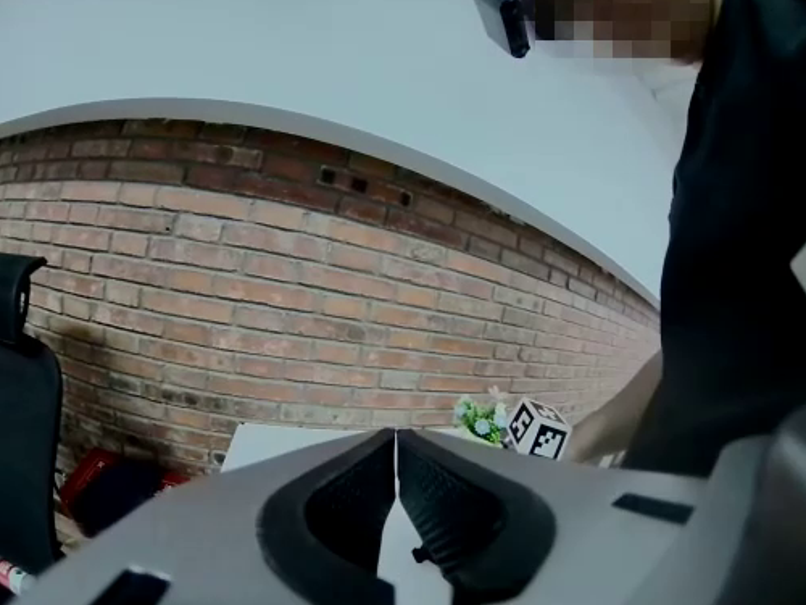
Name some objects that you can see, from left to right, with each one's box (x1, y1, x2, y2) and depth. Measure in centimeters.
1. green potted plant: [455, 387, 508, 447], 55.1 cm
2. black and white marker cube: [509, 398, 571, 458], 29.4 cm

